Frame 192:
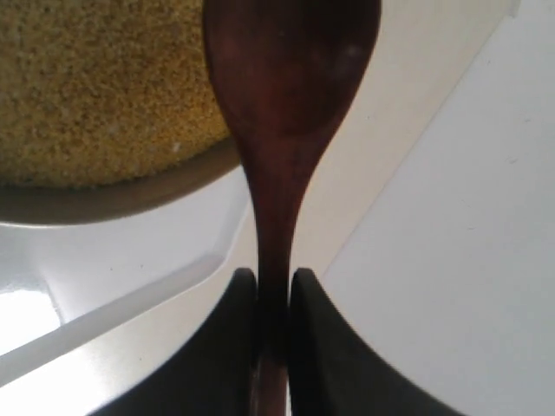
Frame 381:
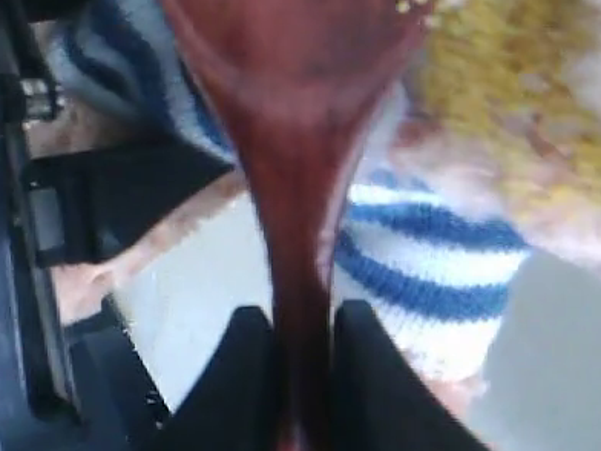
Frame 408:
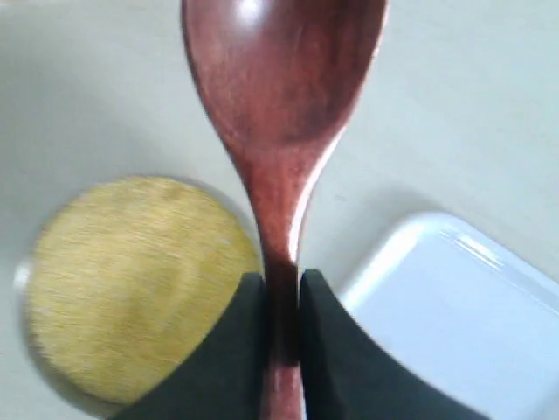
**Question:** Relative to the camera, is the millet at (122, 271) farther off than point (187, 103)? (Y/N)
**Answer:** N.

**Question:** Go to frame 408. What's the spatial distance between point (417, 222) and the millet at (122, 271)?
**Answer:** 19.7cm.

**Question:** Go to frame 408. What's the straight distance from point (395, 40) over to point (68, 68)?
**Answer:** 22.9cm.

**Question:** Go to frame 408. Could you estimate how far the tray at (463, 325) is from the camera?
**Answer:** 30.9cm.

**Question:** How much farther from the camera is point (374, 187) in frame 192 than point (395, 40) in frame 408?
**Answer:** 31.7cm.

